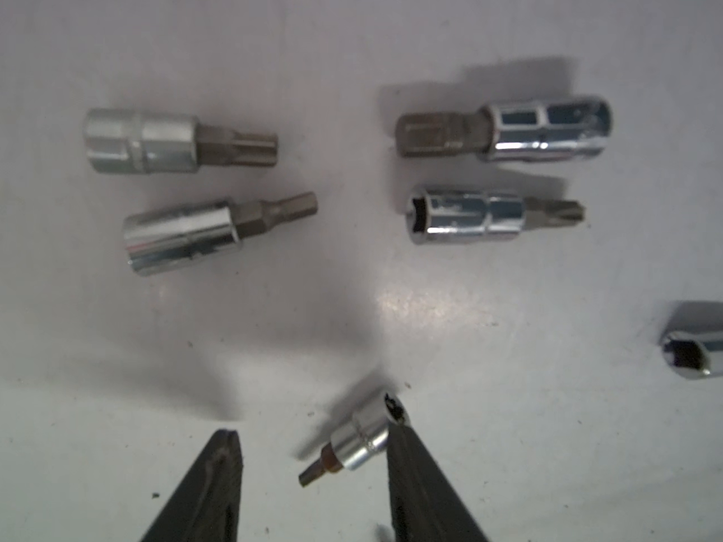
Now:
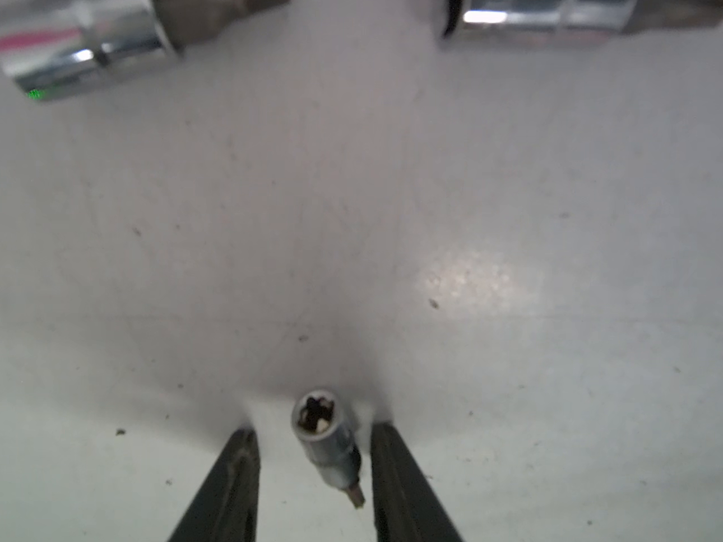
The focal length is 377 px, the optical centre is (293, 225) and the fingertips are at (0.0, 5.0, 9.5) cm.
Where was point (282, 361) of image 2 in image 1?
[293, 431]
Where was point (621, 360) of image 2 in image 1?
[541, 417]
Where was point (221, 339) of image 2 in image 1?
[247, 417]
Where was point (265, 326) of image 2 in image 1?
[282, 406]
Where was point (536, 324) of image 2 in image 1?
[481, 396]
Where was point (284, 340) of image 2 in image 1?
[296, 416]
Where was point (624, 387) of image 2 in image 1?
[545, 436]
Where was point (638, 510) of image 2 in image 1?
[564, 528]
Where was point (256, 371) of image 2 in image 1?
[273, 440]
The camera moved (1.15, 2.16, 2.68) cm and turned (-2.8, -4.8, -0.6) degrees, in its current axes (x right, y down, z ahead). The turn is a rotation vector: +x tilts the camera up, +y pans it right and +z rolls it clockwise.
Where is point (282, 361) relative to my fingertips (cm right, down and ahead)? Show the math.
In image 1: (293, 431)
Lens distortion: small, but non-square pixels can throw off triangulation
Depth ≈ 8.2 cm
Right of the camera = (x - centre x) × depth / focal length = (282 - 293) × 8.2 / 377 = -0.2 cm
Down from the camera = (y - centre y) × depth / focal length = (361 - 225) × 8.2 / 377 = 3.0 cm
From the fingertips = (right, down, depth) - fingertips = (-0.2, 3.0, 8.2) - (0.0, 5.0, 9.5) = (-0.2, -2.0, -1.3) cm
Would closing now pinch that exact spot? no
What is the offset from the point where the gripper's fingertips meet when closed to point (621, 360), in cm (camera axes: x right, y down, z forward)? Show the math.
In image 1: (541, 417)
Lens distortion: small, but non-square pixels can throw off triangulation
Depth ≈ 8.0 cm
Right of the camera ≈ 6.9 cm
Down from the camera ≈ 2.7 cm
From the fingertips = (right, down, depth) - fingertips = (6.9, 2.7, 8.0) - (0.0, 5.0, 9.5) = (6.9, -2.3, -1.5) cm
Would closing now pinch that exact spot? no
